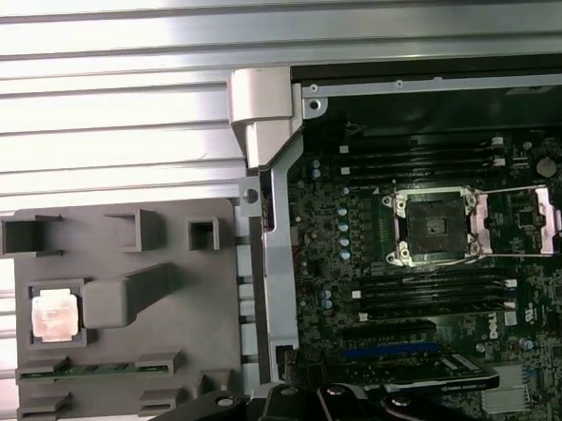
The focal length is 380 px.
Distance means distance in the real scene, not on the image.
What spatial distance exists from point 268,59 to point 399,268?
0.810 feet

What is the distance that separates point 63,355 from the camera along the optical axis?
0.361 metres

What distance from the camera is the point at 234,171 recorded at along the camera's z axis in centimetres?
38.3

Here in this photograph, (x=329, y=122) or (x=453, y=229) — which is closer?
(x=329, y=122)

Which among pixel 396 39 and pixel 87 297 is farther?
pixel 396 39

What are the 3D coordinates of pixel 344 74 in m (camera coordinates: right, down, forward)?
(0.036, -0.077, 0.215)

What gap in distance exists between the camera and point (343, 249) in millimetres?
360

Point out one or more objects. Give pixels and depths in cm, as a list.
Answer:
- metal plate (548,221): 31.3 cm
- cpu (55,316): 35.0 cm

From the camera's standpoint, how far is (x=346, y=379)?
29.8cm

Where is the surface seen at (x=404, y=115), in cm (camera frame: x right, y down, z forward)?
(9.5, -7.3, 29.0)

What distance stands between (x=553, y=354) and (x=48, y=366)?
1.581ft

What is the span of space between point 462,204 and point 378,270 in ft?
0.337

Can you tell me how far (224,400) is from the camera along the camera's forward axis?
10.5 cm

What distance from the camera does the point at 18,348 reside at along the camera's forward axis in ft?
1.189

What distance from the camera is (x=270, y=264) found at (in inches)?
8.45

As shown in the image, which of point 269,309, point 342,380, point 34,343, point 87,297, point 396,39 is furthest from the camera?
point 396,39

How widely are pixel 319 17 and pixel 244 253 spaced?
0.254m

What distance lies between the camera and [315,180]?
363 mm
